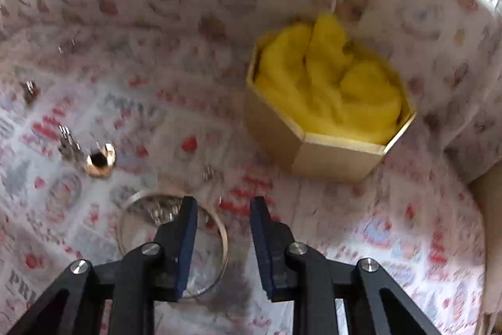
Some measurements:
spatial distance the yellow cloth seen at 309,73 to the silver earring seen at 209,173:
11.1cm.
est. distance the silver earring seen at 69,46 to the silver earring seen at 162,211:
22.2cm.
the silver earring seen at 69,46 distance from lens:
21.9cm.
